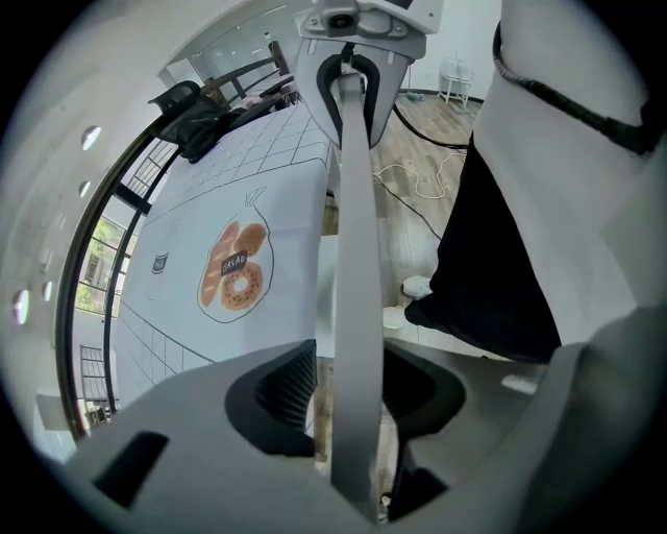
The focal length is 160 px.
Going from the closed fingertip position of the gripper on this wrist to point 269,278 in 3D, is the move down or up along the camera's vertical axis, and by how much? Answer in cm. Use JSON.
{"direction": "up", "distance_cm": 3.8}

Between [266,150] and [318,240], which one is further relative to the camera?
[266,150]

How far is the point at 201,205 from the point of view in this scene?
0.266m

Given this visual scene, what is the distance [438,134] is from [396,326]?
1.973 meters

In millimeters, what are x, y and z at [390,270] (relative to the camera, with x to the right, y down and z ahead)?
(313, 28, 904)

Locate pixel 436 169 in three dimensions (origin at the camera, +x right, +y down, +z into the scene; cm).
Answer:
(82.5, -80.6, 106.9)

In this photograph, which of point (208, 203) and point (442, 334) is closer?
point (208, 203)

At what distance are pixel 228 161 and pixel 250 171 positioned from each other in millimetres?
139

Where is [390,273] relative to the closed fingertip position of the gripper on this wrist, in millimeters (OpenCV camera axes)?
(303, -7, 789)

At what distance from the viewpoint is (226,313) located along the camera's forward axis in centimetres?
16.7

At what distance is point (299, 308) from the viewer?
156 millimetres

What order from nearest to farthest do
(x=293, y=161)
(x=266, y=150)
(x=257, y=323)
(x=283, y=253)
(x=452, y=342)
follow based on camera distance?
(x=257, y=323), (x=283, y=253), (x=293, y=161), (x=266, y=150), (x=452, y=342)

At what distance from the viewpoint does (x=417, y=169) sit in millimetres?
1102

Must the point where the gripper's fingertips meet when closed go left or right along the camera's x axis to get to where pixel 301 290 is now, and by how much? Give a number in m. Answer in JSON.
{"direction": "left", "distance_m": 0.045}

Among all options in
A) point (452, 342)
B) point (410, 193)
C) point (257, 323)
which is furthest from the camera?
point (410, 193)

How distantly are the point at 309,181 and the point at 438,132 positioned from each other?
6.667ft

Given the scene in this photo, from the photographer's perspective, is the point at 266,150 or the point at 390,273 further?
the point at 390,273

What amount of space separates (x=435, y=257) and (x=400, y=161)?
90.6 centimetres

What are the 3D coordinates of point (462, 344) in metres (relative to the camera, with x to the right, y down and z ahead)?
(0.685, 0.434, 0.678)

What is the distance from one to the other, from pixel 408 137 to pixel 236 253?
190.1cm

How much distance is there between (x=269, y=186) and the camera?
230 mm

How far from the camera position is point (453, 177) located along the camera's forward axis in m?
1.010

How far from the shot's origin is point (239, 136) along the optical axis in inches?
14.34

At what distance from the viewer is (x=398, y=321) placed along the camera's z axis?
2.578 feet

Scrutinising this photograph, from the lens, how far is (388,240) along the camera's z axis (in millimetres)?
963

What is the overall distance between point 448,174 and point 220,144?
4.930 ft

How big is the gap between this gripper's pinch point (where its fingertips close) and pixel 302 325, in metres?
0.059
